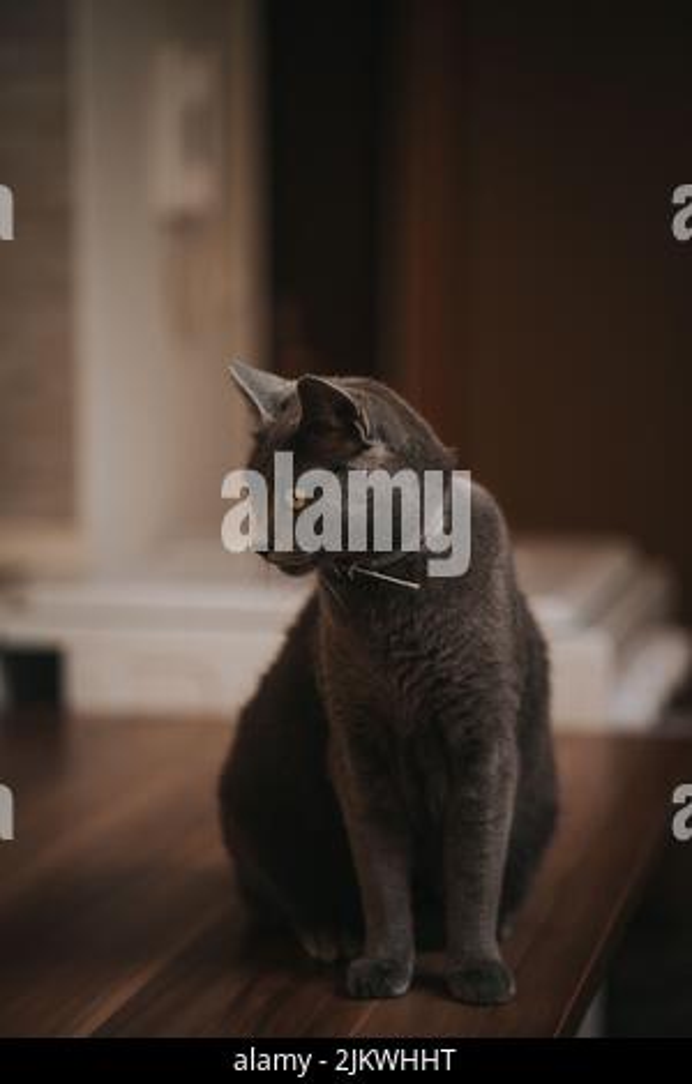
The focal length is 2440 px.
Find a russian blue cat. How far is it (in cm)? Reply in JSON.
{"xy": [390, 725], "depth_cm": 148.2}
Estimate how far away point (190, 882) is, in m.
1.708
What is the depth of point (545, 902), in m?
1.652
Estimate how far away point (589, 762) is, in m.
2.051
